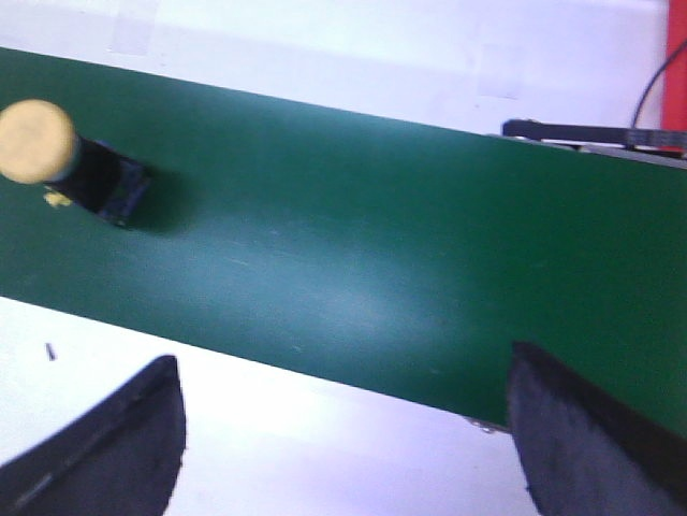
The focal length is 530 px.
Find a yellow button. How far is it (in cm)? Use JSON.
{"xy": [37, 131], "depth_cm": 22.4}
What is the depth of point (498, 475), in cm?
32.1
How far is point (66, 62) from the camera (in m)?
0.330
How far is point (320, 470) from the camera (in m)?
0.332
